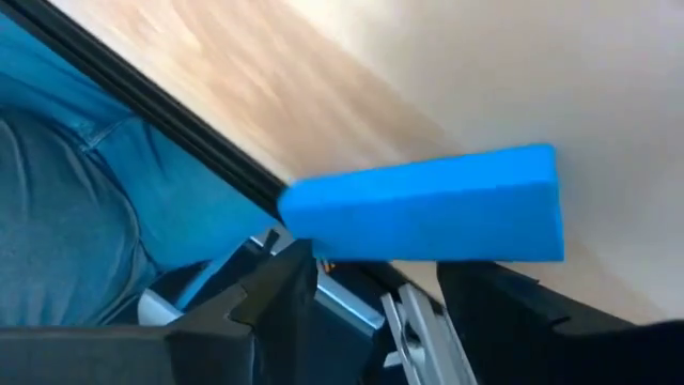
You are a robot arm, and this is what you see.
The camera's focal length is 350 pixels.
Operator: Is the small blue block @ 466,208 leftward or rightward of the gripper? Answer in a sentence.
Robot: To bring the tool in line with the small blue block @ 466,208, nudge it right.
